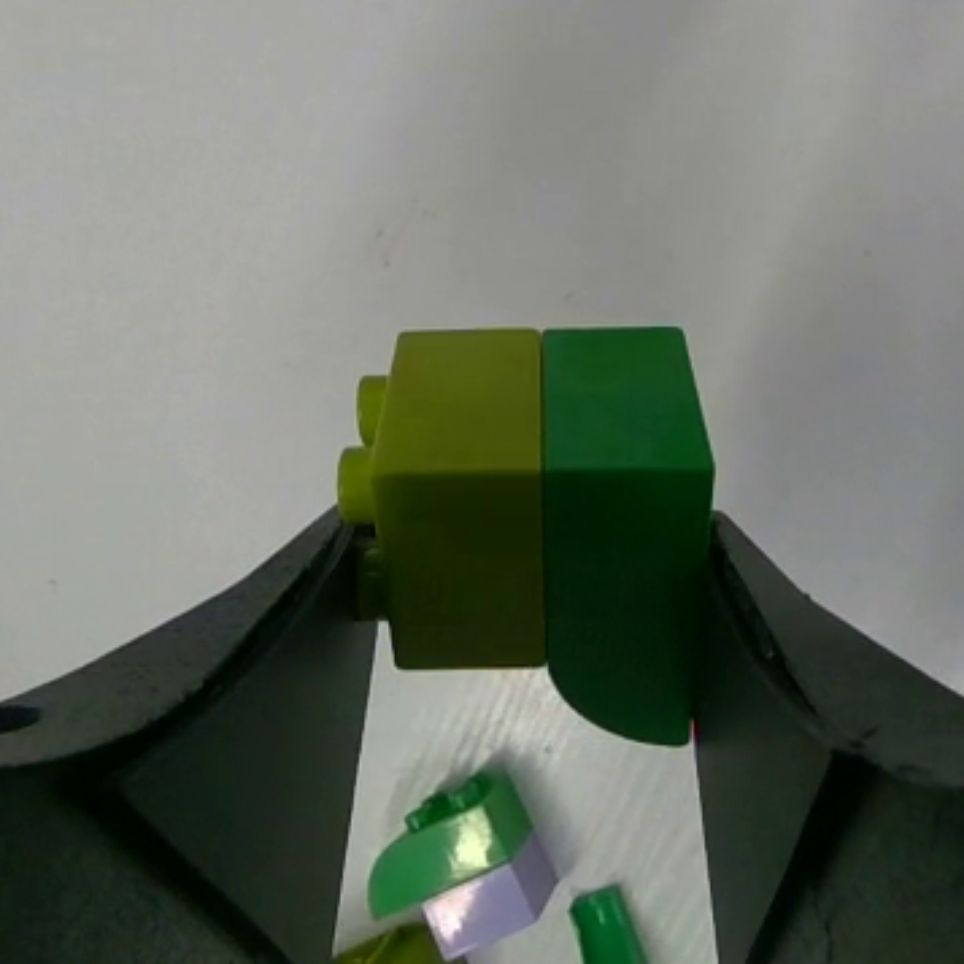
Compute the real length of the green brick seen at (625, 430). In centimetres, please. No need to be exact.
5
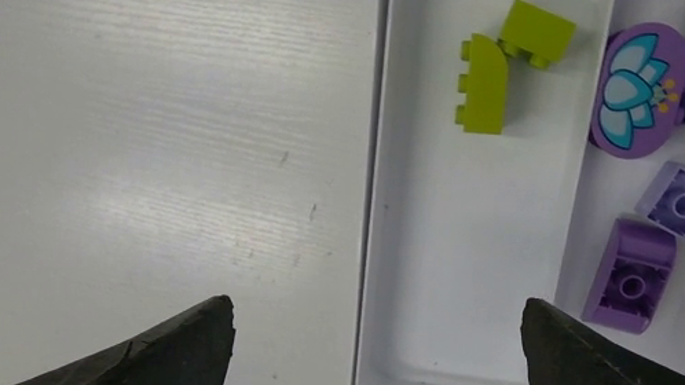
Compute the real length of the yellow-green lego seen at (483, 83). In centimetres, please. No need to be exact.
5
